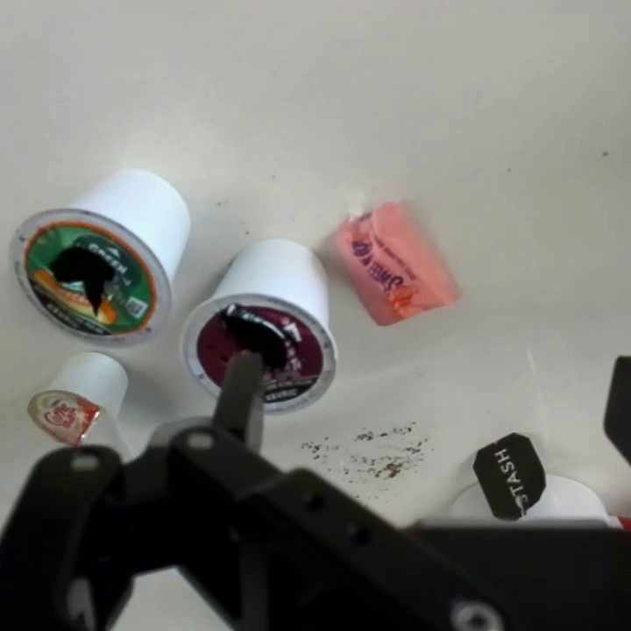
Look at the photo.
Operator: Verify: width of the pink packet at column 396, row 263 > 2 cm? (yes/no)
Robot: yes
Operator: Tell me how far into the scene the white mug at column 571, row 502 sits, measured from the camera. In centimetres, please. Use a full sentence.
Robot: From where the picture was taken, the white mug at column 571, row 502 is about 27.6 cm away.
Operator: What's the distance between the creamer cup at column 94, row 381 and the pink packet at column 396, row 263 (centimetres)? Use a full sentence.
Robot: Measured point to point, the creamer cup at column 94, row 381 and the pink packet at column 396, row 263 are 12.9 cm apart.
